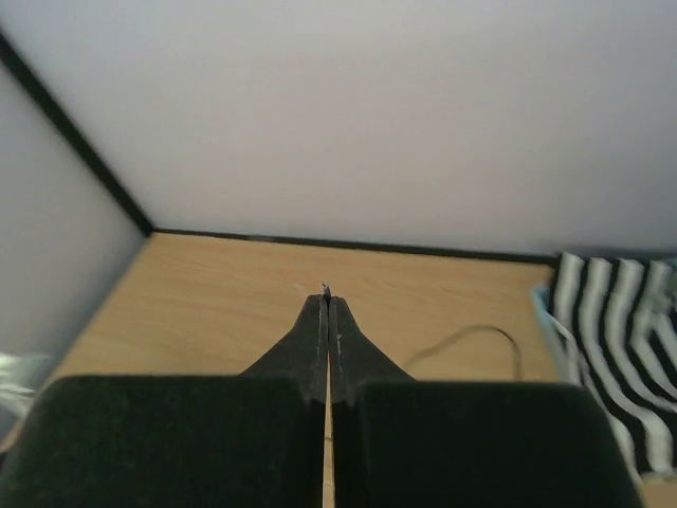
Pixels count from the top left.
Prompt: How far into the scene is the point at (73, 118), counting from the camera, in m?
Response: In this image, the depth of the point at (73, 118) is roughly 0.826 meters.

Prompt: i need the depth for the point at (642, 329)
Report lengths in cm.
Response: The point at (642, 329) is at a depth of 58.9 centimeters.

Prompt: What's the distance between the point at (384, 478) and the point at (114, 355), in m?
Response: The distance of the point at (384, 478) from the point at (114, 355) is about 0.916 meters.

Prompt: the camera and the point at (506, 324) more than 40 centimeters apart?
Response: Yes.

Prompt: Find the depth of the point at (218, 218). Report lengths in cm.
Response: Looking through the camera, the point at (218, 218) is about 96.1 centimeters away.

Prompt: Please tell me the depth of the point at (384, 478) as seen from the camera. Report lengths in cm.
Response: The camera is separated from the point at (384, 478) by 3.4 centimeters.

